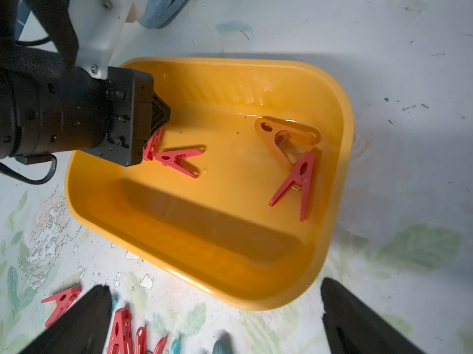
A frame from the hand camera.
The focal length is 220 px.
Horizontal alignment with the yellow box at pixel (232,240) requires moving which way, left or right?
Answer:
right
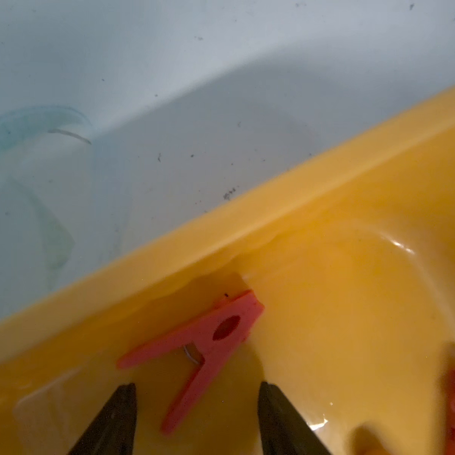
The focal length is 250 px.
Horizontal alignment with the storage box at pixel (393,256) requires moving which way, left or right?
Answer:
right
